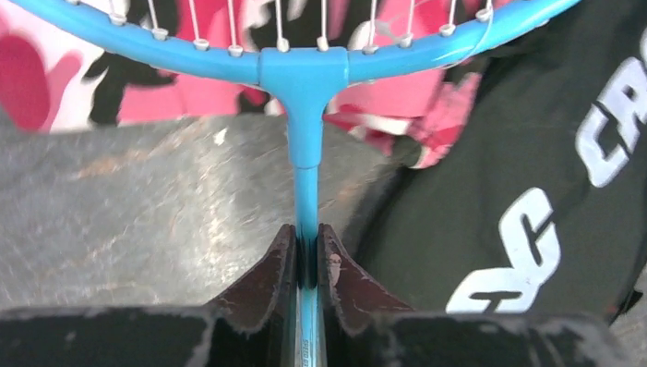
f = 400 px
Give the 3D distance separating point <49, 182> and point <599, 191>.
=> Around 39.0 cm, point to point.
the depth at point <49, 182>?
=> About 25.2 cm.
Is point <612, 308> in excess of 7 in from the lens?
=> yes
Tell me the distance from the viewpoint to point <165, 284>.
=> Depth: 28.0 cm.
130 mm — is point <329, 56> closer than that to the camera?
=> yes
